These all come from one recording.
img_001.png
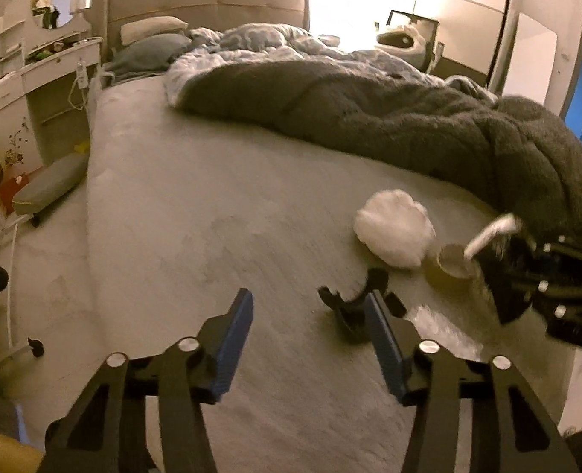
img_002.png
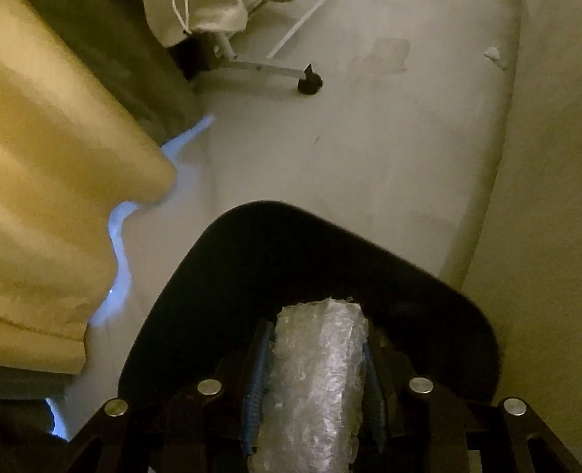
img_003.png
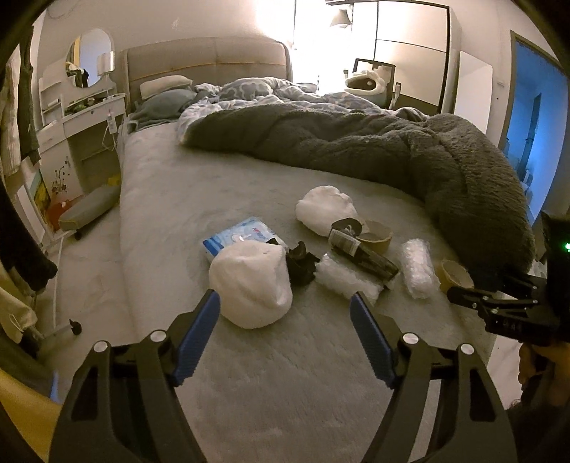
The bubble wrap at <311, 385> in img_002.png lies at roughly 3.5 inches from the camera.
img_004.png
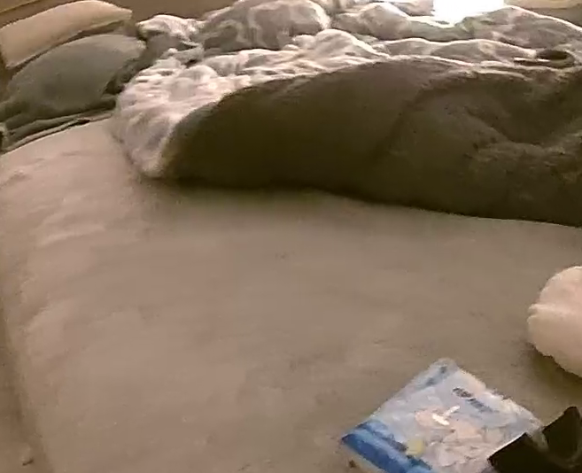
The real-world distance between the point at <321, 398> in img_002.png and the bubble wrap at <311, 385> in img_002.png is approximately 0.2 inches.
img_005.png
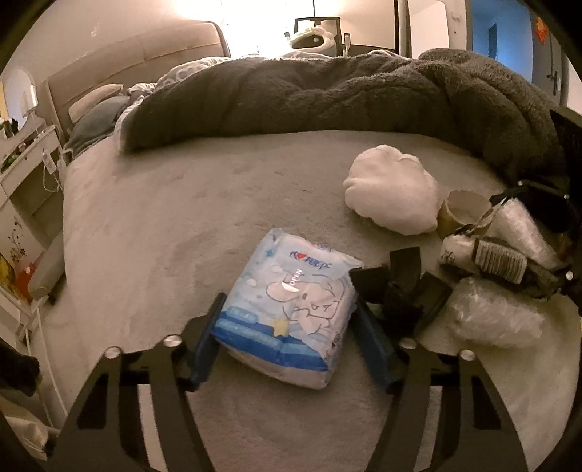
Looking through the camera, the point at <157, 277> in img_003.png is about 8.1 inches away.
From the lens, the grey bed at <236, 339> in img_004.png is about 12.3 inches away.
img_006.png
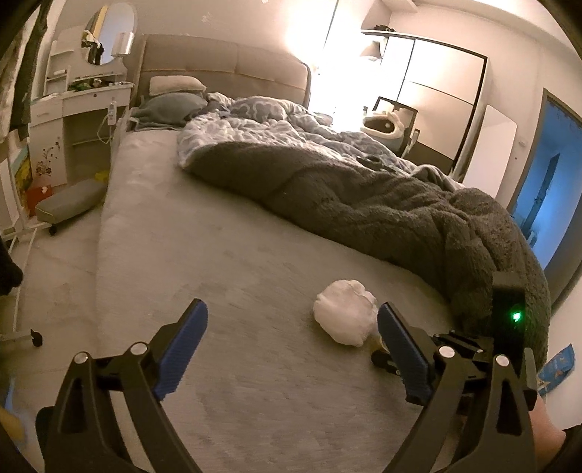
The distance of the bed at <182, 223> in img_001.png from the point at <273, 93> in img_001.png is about 9.1 inches.
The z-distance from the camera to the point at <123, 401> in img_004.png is 11.2 inches.
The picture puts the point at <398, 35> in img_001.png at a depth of 54.0 inches.
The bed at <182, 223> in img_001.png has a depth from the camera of 9.1 inches.
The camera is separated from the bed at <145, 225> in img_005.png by 6.8 inches.
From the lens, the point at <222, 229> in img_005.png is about 6.1 inches away.
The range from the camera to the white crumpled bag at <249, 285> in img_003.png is 5.8 inches.
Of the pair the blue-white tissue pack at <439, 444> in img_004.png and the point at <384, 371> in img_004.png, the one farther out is the point at <384, 371> in img_004.png.
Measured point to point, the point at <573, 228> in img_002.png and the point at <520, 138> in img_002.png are 9.3 inches apart.
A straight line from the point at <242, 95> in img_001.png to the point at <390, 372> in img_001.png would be 15.4 inches long.
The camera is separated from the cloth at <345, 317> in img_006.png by 8.4 inches.
